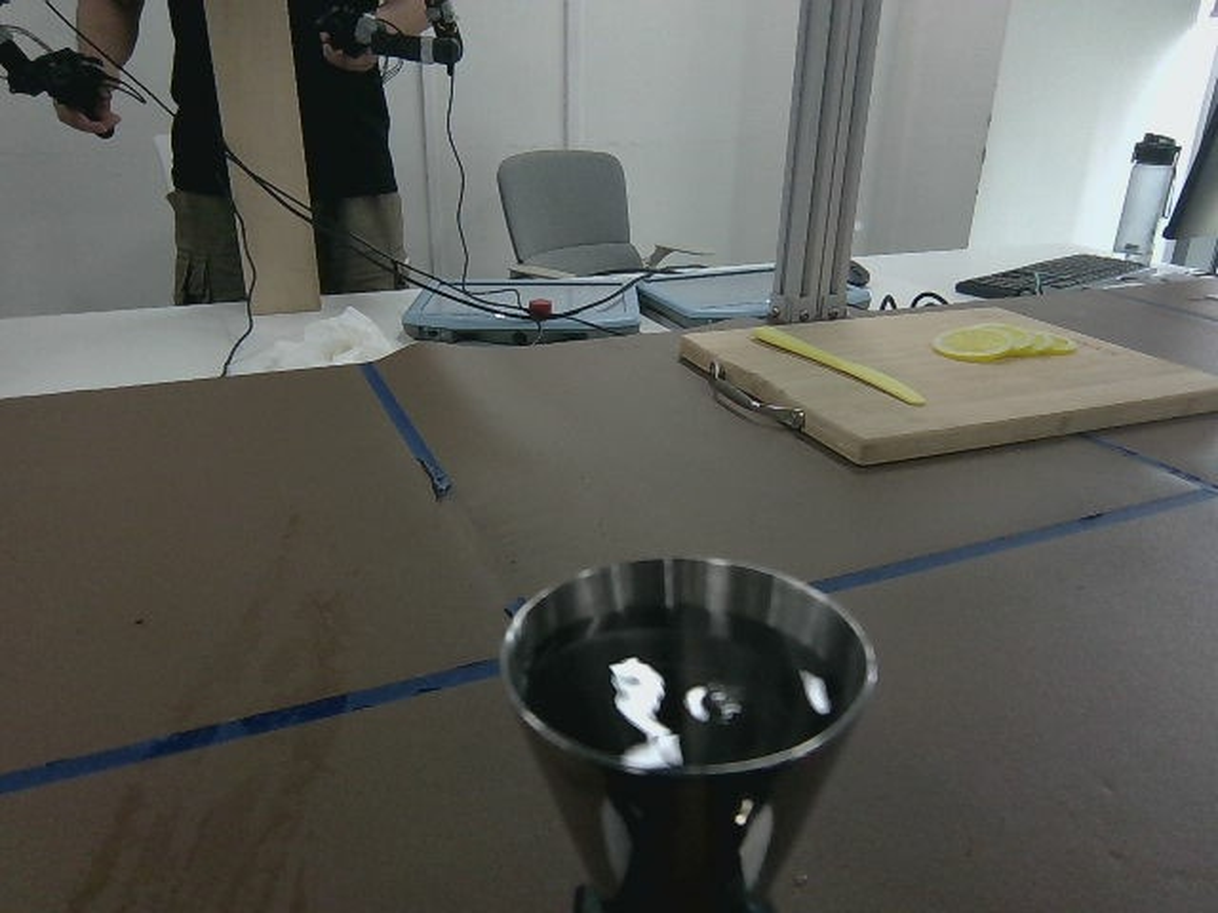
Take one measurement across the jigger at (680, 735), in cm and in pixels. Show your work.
True size ≈ 6.2 cm
Endpoints: (526, 735), (844, 735)
Size in pixels = 844 - 526 = 318 px
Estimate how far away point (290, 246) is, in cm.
118.4
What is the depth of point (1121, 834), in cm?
26.7
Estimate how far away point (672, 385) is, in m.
0.649
